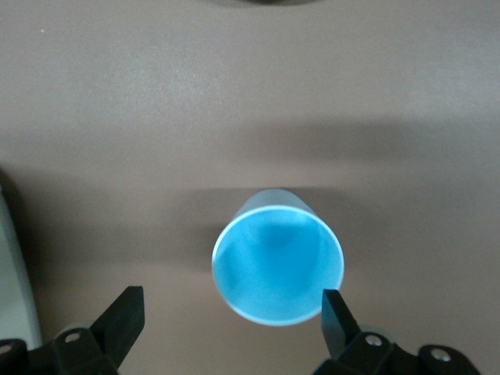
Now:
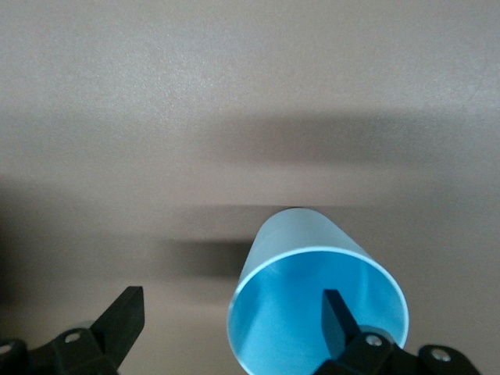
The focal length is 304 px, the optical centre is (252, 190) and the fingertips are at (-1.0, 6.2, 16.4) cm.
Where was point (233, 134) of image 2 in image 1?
[221, 132]
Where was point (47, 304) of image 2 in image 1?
[68, 284]
